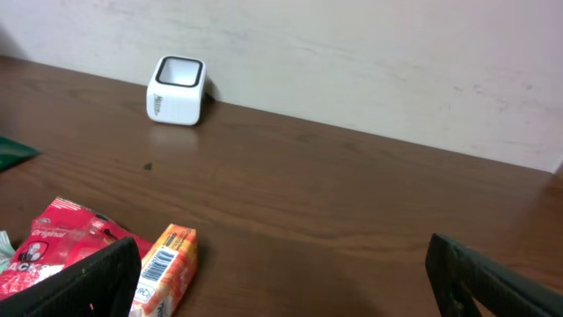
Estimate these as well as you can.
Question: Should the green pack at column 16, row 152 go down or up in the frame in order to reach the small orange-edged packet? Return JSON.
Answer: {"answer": "down"}

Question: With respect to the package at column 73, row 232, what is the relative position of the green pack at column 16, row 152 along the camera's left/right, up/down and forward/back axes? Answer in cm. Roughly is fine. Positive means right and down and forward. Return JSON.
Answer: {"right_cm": -17, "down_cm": -7, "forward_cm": 13}

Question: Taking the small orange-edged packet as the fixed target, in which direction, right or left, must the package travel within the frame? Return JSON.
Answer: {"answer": "right"}

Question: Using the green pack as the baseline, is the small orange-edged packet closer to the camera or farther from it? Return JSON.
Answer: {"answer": "closer"}

